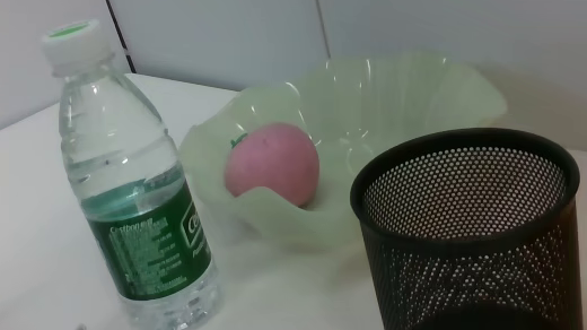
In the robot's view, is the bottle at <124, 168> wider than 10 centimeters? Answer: No.
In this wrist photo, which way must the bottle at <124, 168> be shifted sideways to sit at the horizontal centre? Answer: Right.
